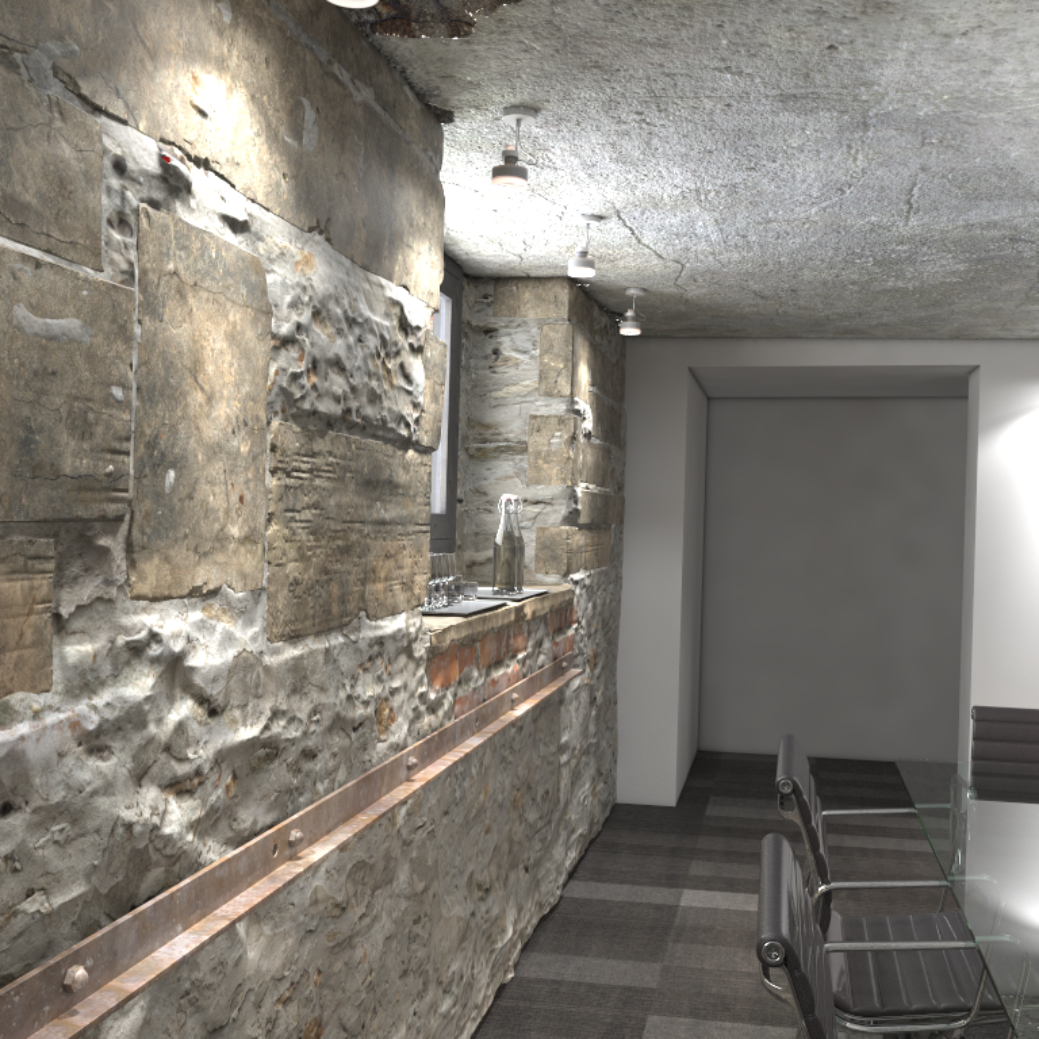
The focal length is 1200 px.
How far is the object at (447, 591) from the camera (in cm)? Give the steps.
Edges: (426, 594), (477, 587)
Actual size ≈ 13.6 cm
Apparent size = √((477 − 426)² + (594 − 587)²) = 51 px
Distance from the camera = focal length × actual size ÷ apparent size = 1200 × 13.6 ÷ 51 = 320.0 cm
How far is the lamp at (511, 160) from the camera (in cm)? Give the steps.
Edges: (521, 105), (508, 187)
Actual size ≈ 17.3 cm
Apparent size = √((521 − 508)² + (187 − 105)²) = 83 px
Distance from the camera = focal length × actual size ÷ apparent size = 1200 × 17.3 ÷ 83 = 250.1 cm
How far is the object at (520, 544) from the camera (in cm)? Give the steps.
Edges: (519, 496), (518, 591)
Actual size ≈ 29.1 cm
Apparent size = √((519 − 518)² + (591 − 496)²) = 95 px
Distance from the camera = focal length × actual size ÷ apparent size = 1200 × 29.1 ÷ 95 = 367.6 cm
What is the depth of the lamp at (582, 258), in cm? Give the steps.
Edges: (591, 213), (579, 280)
Actual size ≈ 18.9 cm
Apparent size = √((591 − 579)² + (280 − 213)²) = 68 px
Distance from the camera = focal length × actual size ÷ apparent size = 1200 × 18.9 ÷ 68 = 333.5 cm
